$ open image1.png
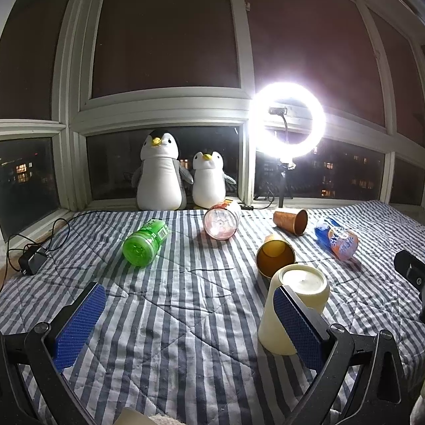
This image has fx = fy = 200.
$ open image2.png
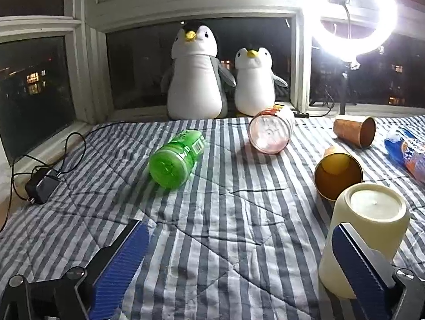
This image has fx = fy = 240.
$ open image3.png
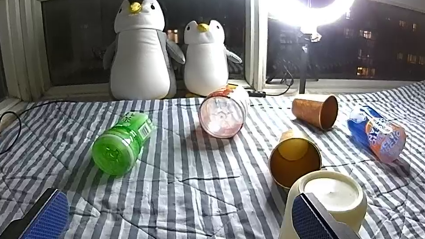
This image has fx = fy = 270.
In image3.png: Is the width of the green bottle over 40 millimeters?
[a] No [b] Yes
b
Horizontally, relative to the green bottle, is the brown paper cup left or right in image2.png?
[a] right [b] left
a
